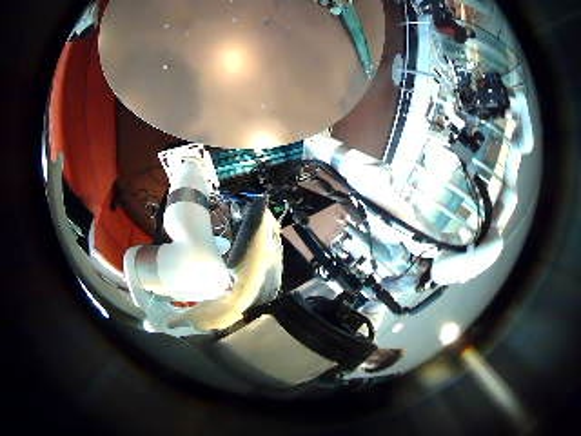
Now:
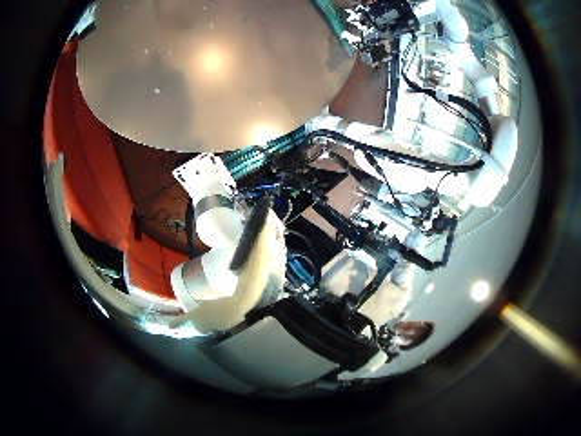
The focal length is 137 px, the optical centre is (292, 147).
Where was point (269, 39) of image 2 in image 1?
[289, 47]
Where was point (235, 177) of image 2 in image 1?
[219, 176]
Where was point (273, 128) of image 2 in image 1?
[273, 137]
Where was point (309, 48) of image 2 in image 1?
[326, 66]
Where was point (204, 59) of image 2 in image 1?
[219, 50]
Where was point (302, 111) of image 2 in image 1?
[305, 126]
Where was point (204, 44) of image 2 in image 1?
[222, 36]
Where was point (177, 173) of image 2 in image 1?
[162, 156]
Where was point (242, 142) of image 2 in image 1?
[239, 144]
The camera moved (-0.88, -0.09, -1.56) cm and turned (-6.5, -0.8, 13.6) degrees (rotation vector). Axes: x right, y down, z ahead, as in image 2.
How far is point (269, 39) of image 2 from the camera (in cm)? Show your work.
Same point in image 1: (289, 47)
Lens distortion: too large to triangulate
Estimated depth: about 25.8 cm
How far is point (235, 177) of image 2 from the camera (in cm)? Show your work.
Same point in image 1: (219, 176)
Lens distortion: too large to triangulate
Estimated depth: about 41.8 cm
